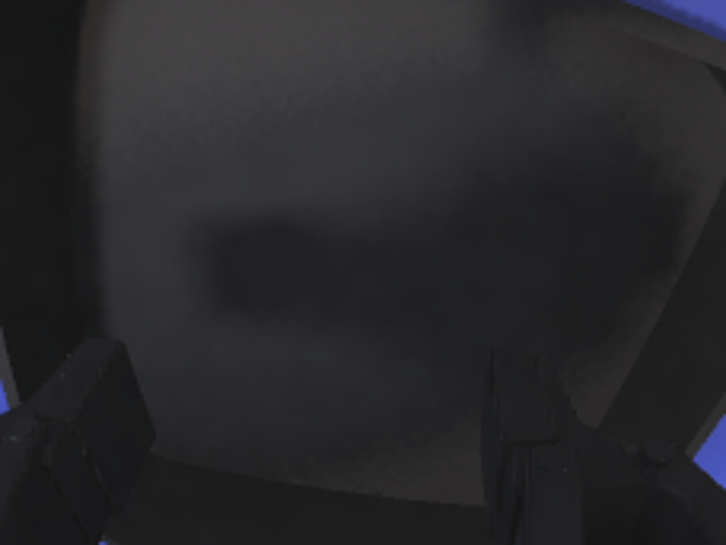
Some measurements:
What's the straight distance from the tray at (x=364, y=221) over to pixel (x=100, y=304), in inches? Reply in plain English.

It comes to 3.7 inches.

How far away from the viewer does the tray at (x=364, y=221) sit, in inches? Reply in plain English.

I'd estimate 6.4 inches.

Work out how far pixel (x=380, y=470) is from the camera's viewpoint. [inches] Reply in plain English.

It's 8.6 inches away.

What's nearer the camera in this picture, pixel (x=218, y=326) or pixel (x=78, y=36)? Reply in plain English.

That's pixel (x=78, y=36).

